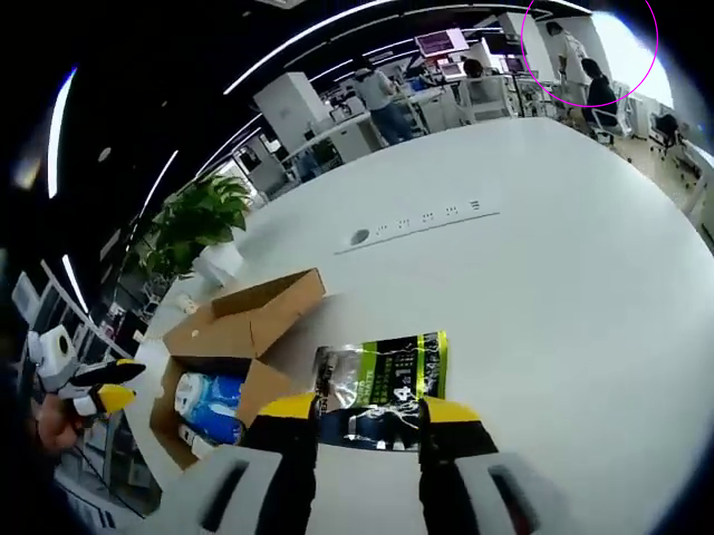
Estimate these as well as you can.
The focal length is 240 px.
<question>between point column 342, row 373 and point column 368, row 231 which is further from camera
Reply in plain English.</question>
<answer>Point column 368, row 231 is the farther one.</answer>
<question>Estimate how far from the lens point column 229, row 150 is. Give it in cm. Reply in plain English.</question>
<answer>Around 451.1 centimetres.</answer>
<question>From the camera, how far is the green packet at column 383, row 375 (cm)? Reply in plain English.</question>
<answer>23.0 centimetres.</answer>
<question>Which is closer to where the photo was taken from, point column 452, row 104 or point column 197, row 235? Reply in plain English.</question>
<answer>The closer one is point column 197, row 235.</answer>
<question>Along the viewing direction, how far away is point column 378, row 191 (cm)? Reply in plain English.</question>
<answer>The camera is 53.2 centimetres from point column 378, row 191.</answer>
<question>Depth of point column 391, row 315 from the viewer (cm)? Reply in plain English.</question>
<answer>Around 27.9 centimetres.</answer>
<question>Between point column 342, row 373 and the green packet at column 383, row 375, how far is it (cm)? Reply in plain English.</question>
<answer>Roughly 4.9 centimetres in a straight line.</answer>
